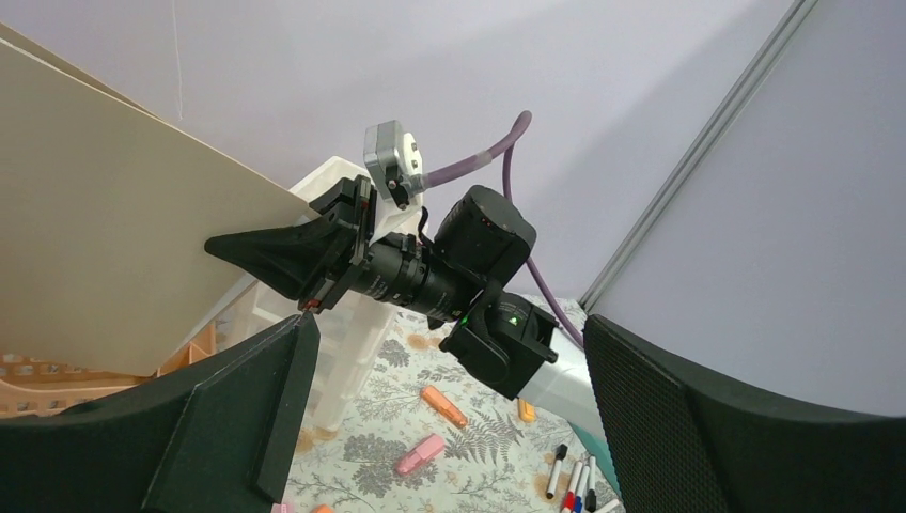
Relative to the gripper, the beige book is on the left.
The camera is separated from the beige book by 296 mm.
